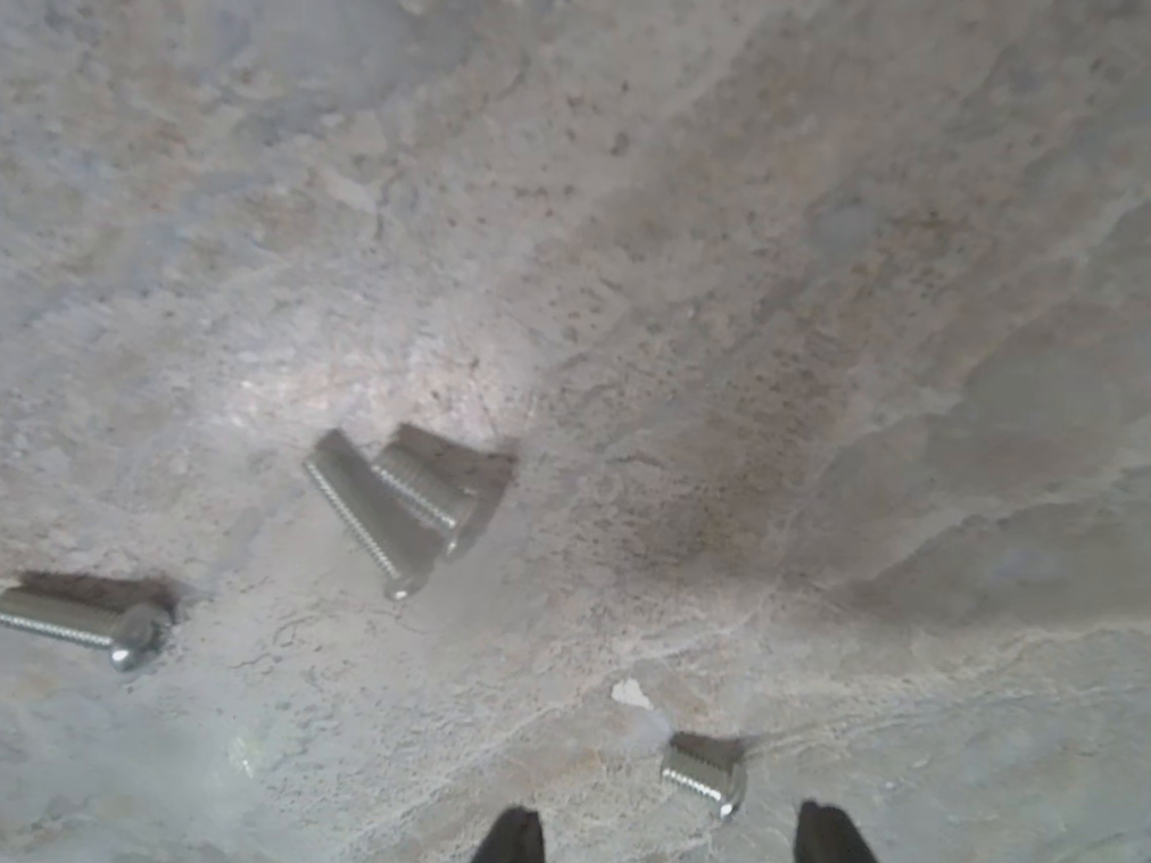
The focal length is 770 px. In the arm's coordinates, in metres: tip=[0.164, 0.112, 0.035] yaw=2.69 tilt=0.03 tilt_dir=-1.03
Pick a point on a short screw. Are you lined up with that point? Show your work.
Short screw: at (704, 772)
Spot straight below the gripper: (680, 666)
Error right in the image ≈ 0.004 m
Error up in the image ≈ -0.018 m
Image right, in the arm's axes = (cos(yaw), sin(yaw)) = (cos(2.69), sin(2.69)) = (-0.900, 0.436)
Image up, in the arm's axes = (-sin(yaw), cos(yaw)) = (-0.436, -0.900)
Move = error right × image right + error up × image up = 0.004 × (-0.900, 0.436) + (-0.018) × (-0.436, -0.900) = (0.004, 0.018) m
Goal = tip + move = (0.164, 0.112) + (0.004, 0.018) = (0.168, 0.130) m
Length of the move = √(0.004² + 0.018²) = 0.018 m
Lined up (within 0.02 m)? 0.018 < 0.02, so yes
